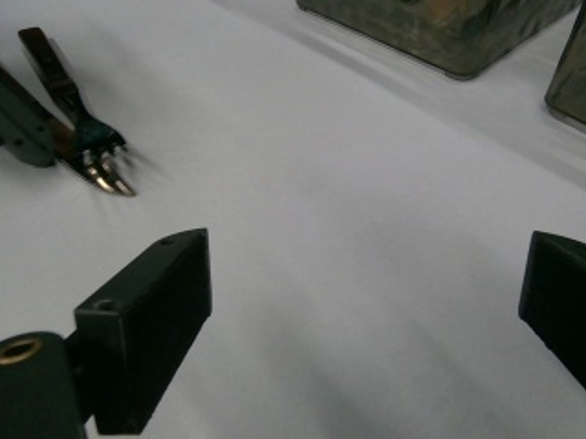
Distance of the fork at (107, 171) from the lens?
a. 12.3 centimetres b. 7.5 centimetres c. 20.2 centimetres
c.
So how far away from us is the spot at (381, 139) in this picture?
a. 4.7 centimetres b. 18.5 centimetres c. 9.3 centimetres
b.
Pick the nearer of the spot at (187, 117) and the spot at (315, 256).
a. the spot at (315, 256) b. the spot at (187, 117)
a.
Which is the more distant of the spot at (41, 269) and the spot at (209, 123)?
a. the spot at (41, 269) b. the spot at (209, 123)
b.
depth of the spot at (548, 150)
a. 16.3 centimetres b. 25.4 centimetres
a.
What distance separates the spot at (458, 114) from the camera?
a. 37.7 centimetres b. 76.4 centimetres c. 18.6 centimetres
c.
